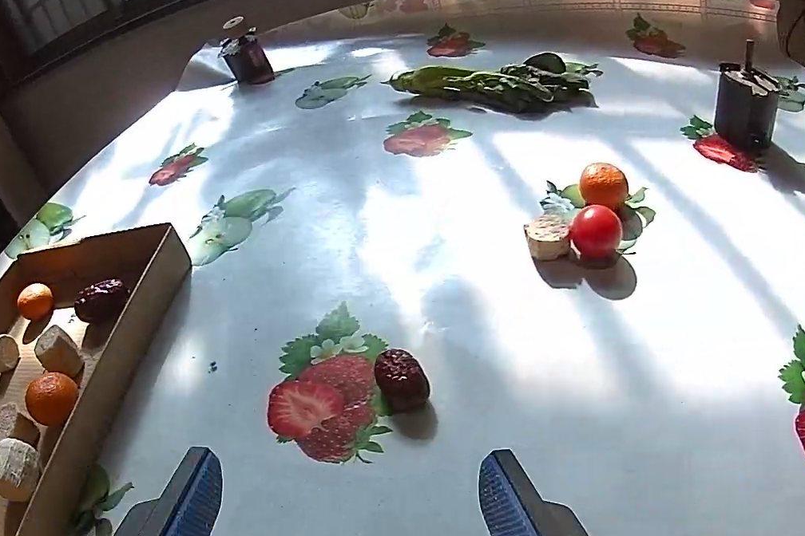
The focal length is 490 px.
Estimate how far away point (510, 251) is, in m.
0.274
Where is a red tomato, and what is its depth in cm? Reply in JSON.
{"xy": [594, 231], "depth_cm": 23.9}
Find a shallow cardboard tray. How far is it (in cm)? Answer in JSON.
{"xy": [132, 319], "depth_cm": 28.0}
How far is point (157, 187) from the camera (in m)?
0.468
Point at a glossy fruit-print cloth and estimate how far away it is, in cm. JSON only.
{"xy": [434, 534], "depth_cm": 18.0}
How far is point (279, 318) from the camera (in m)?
0.285
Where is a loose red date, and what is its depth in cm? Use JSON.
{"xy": [401, 379], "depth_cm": 21.5}
